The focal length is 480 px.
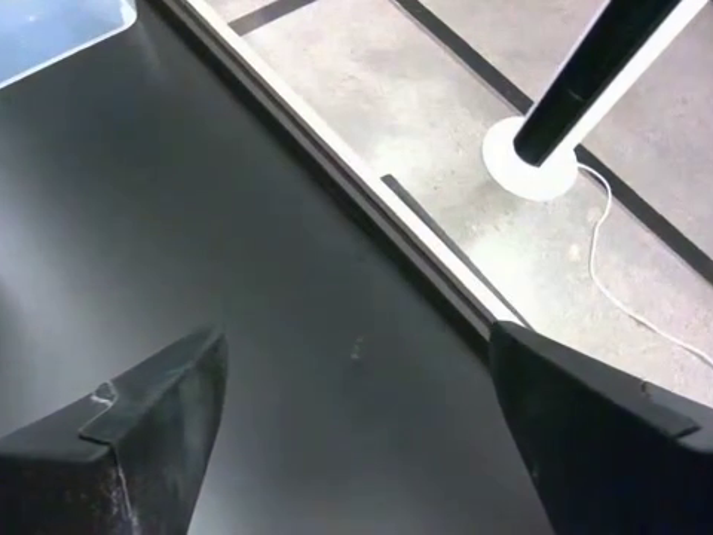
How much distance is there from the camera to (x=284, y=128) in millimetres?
441

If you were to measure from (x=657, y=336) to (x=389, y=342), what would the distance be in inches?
51.18

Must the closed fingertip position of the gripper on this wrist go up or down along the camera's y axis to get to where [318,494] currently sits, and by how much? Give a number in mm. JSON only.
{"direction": "down", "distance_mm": 138}

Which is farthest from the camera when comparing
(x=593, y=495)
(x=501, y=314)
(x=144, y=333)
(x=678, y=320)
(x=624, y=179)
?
(x=624, y=179)

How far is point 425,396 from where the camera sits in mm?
372

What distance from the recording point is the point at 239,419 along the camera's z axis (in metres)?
0.344

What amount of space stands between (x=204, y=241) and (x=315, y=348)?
12.8 centimetres

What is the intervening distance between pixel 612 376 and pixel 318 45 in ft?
5.763

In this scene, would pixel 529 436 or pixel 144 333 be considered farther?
pixel 144 333

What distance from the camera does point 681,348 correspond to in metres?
1.390

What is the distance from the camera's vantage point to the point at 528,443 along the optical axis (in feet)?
0.307

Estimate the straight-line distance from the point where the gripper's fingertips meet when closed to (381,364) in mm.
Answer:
273

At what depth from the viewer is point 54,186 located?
1.294 feet

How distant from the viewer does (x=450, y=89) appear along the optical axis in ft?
5.413

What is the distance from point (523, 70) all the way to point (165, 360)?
1.905 metres

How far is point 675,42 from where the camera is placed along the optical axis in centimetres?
191.3

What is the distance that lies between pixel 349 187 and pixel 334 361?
14.9 centimetres

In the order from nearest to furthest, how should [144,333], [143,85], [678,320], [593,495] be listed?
[593,495]
[144,333]
[143,85]
[678,320]

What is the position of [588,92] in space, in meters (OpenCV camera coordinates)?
(0.572, -0.431, 1.227)

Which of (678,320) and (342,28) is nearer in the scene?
(678,320)

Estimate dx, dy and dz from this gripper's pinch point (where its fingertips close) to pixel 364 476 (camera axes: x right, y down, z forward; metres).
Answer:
(0.002, 0.129, 0.233)

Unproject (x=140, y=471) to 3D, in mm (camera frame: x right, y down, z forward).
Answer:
(-29, 27, 63)

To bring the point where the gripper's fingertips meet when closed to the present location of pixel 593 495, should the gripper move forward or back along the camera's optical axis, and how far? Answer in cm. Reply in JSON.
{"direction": "back", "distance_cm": 3.4}

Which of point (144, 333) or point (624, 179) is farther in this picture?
point (624, 179)

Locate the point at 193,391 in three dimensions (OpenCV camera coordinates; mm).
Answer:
(-28, 21, 81)

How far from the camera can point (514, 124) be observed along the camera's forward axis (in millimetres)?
1587

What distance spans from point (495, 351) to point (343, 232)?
1.036 ft
